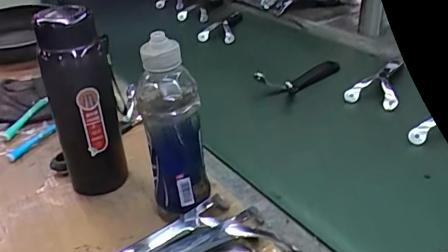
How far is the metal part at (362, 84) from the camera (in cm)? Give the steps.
Edge pixels: (343, 97), (397, 97)
Physical size ≈ 10.4 cm
Apparent size = 397 - 343 = 54 px
Focal length ≈ 460 px
Depth = focal length · physical size / apparent size = 460 · 10.4 / 54 = 88.6 cm
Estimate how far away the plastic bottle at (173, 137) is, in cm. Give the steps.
Edge pixels: (153, 30), (190, 210)
Physical size ≈ 20.9 cm
Apparent size = √((190 - 153)² + (210 - 30)²) = 184 px
Depth = focal length · physical size / apparent size = 460 · 20.9 / 184 = 52.2 cm
